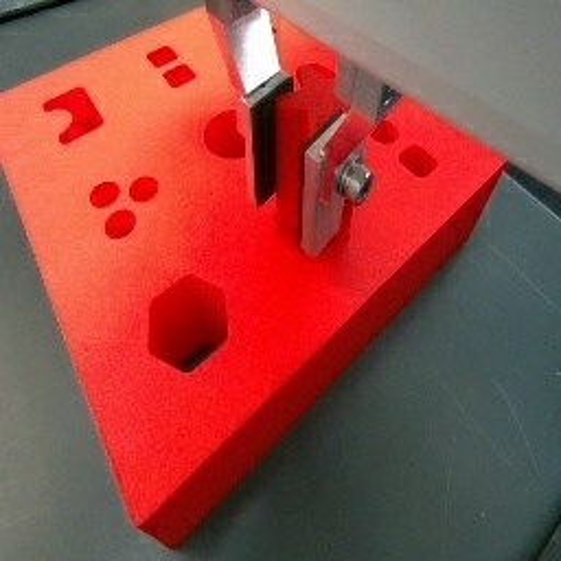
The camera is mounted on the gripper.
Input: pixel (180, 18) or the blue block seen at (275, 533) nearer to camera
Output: No blue block visible
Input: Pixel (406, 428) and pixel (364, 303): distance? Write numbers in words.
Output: Six centimetres
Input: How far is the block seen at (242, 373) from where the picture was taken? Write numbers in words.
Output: Fourteen centimetres
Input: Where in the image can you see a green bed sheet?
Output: No green bed sheet visible
